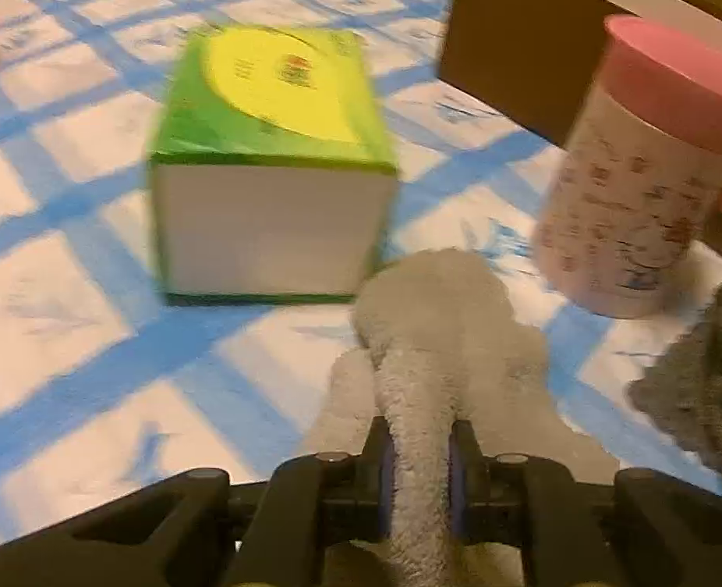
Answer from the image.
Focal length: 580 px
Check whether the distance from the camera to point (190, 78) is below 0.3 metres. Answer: yep
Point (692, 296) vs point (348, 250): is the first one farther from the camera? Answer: yep
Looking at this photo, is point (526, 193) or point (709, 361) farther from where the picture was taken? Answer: point (526, 193)
